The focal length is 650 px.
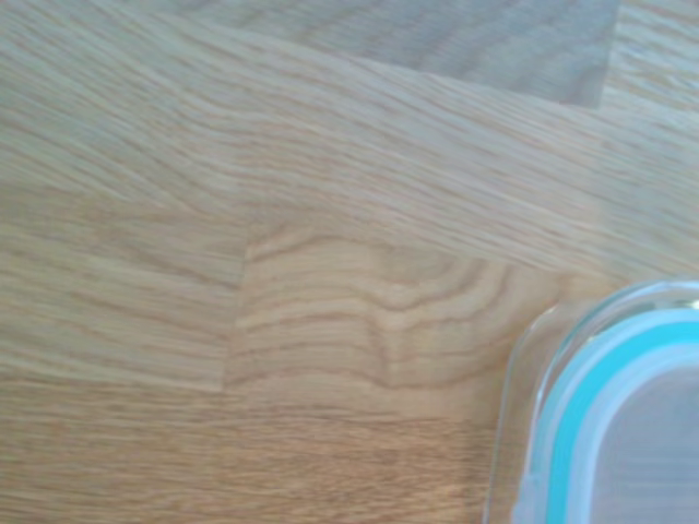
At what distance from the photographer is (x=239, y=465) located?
0.196 metres

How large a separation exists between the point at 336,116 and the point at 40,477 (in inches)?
5.21

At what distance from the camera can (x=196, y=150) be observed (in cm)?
18.4

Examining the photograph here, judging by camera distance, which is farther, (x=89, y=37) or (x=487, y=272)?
(x=487, y=272)

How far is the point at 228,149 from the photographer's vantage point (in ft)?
0.610

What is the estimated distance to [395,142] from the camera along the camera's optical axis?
0.641 feet

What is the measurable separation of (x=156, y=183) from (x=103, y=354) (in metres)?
0.050

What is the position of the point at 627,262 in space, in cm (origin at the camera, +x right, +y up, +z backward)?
(8.7, 0.1, -21.4)

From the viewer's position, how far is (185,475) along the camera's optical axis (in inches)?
7.61

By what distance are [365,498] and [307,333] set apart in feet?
0.183

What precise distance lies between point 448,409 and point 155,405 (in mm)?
89

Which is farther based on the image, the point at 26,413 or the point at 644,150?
the point at 644,150

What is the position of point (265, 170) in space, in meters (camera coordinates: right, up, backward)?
(-0.027, 0.028, -0.189)

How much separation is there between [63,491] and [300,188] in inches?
4.31

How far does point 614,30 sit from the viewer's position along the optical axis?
0.205 meters

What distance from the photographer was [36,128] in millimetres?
176

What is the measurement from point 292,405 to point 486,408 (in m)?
0.062

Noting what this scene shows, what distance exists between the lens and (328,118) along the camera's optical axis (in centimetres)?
19.1

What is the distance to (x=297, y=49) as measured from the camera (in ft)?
0.613

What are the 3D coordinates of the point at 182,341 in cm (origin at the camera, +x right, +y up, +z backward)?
(-5.1, -2.2, -18.9)
